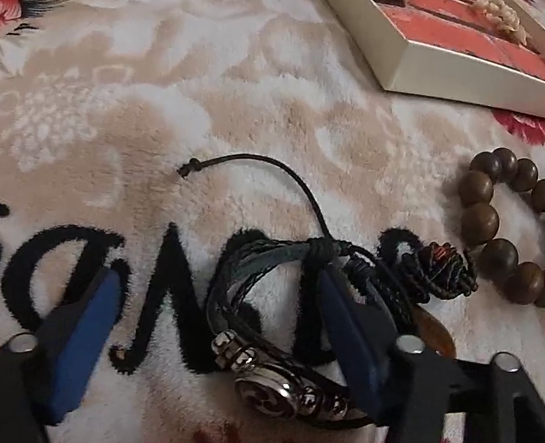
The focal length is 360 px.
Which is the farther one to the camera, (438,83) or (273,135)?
(438,83)

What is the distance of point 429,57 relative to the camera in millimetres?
170

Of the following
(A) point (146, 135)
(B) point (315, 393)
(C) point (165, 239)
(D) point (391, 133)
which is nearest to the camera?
(B) point (315, 393)

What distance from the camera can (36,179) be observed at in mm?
123

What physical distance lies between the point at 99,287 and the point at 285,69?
15.0 cm

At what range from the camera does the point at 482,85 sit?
0.19 meters

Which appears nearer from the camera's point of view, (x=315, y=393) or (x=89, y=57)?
(x=315, y=393)

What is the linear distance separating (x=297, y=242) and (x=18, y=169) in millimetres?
118

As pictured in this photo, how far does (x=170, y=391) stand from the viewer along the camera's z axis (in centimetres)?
9.8

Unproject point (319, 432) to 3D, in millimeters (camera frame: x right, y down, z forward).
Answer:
(17, 65, 97)

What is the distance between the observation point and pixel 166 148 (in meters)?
0.14

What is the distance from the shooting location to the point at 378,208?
15.1 cm

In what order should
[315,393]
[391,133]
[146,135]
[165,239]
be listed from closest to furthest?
[315,393] < [165,239] < [146,135] < [391,133]

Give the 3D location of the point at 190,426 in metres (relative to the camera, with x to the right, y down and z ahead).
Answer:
(-0.021, 0.062, 0.093)

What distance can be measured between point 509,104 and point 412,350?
23.0 cm

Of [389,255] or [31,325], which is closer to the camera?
[31,325]

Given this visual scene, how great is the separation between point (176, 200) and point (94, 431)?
87 mm

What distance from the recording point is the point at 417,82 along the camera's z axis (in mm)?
186

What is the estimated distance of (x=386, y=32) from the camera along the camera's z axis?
17.6 centimetres

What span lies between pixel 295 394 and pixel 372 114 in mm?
145

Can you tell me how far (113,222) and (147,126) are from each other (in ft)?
0.16

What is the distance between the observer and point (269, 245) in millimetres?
129

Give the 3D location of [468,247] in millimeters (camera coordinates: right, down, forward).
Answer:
(93, 14, 152)
